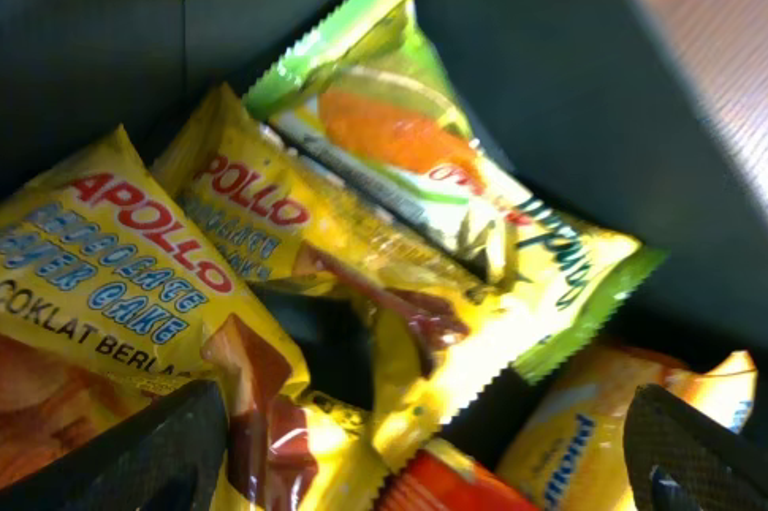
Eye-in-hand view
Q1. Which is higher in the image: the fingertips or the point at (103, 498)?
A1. the fingertips

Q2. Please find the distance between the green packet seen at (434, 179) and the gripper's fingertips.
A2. about 6.4 centimetres

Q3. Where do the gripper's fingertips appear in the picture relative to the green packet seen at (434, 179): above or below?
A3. below

